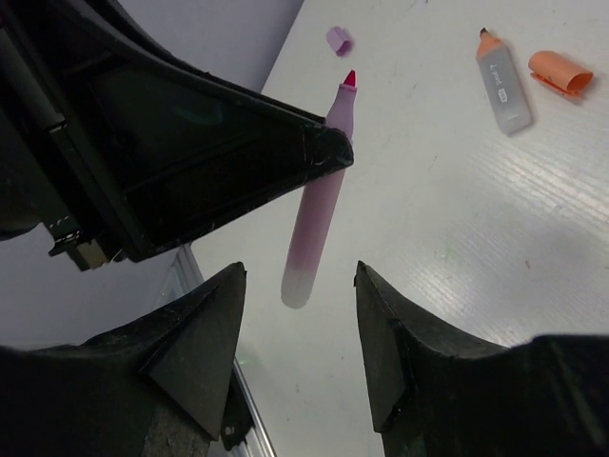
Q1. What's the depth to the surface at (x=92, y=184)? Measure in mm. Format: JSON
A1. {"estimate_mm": 115}

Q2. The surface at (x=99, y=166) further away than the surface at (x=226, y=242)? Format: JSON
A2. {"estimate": false}

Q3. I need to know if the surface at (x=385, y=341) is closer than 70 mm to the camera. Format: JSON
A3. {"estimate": false}

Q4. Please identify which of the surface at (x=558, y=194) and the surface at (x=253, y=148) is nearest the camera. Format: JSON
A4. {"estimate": "surface at (x=253, y=148)"}

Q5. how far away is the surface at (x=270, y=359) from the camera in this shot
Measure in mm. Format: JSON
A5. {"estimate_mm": 488}

